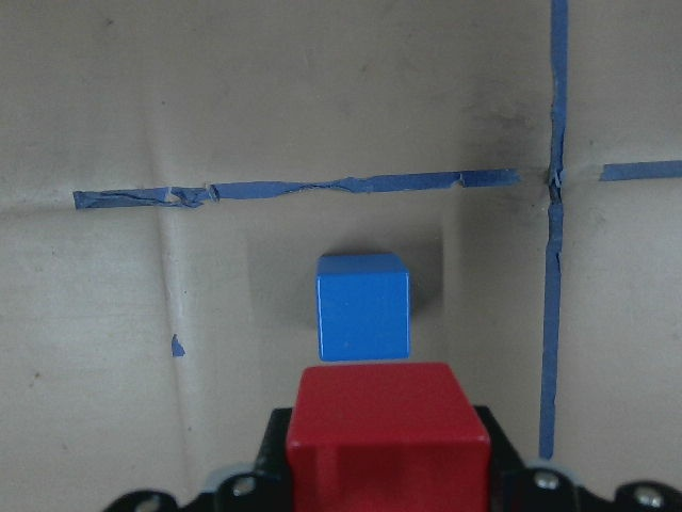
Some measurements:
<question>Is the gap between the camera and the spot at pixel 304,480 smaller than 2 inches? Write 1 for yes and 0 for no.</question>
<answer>0</answer>
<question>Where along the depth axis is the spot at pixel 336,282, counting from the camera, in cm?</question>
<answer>25.8 centimetres.</answer>
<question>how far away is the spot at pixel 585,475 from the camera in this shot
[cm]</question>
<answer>34.1 centimetres.</answer>
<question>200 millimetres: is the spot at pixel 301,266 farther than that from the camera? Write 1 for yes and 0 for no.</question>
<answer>1</answer>
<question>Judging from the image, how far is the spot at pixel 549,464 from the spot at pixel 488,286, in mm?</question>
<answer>136 millimetres.</answer>
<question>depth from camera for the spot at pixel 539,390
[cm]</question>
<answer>32.8 centimetres.</answer>
